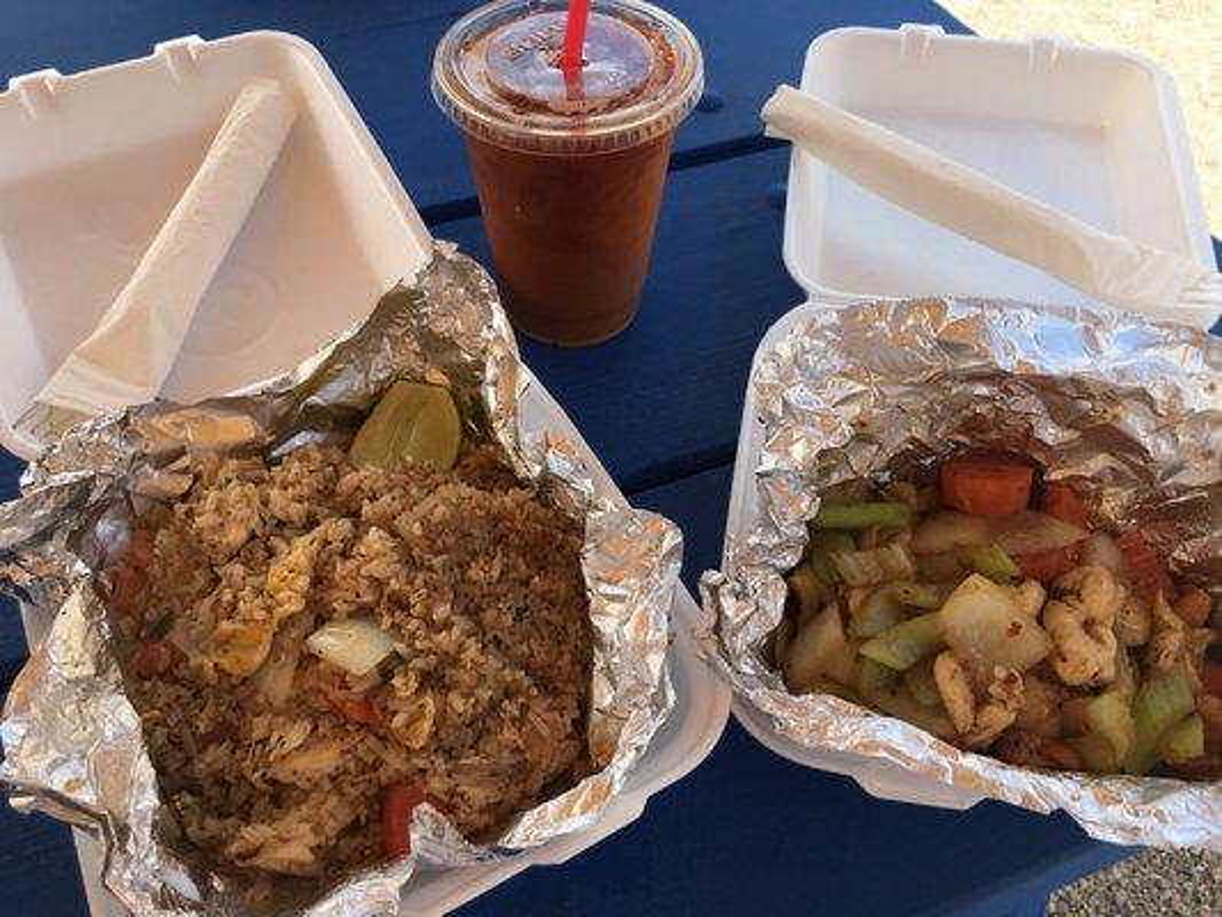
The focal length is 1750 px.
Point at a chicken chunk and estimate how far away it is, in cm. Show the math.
Position in the image: (1085, 626)
Opposite edges: (1081, 684), (1087, 565)
Size in the image = √((1087 - 1081)² + (684 - 565)²) = 119 px
Physical size ≈ 4.3 cm
Depth = focal length × physical size / size in the image = 1750 × 4.3 / 119 = 63.2 cm
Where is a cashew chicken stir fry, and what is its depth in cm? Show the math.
Position in the image: (1007, 622)
Opposite edges: (805, 553), (1218, 695)
Size in the image = √((1218 - 805)² + (695 - 553)²) = 437 px
Physical size ≈ 16.1 cm
Depth = focal length × physical size / size in the image = 1750 × 16.1 / 437 = 64.5 cm
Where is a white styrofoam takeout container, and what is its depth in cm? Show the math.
Position in the image: (899, 253)
Opposite edges: (755, 734), (1044, 40)
Size in the image = √((1044 - 755)² + (734 - 40)²) = 752 px
Physical size ≈ 37.5 cm
Depth = focal length × physical size / size in the image = 1750 × 37.5 / 752 = 87.3 cm
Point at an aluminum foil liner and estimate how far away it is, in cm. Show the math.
Position in the image: (1000, 402)
Opposite edges: (959, 787), (991, 306)
Size in the image = √((991 - 959)² + (787 - 306)²) = 482 px
Physical size ≈ 18.8 cm
Depth = focal length × physical size / size in the image = 1750 × 18.8 / 482 = 68.3 cm
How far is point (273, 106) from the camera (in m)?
0.819
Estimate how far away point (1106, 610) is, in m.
0.637
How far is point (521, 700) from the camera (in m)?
0.601
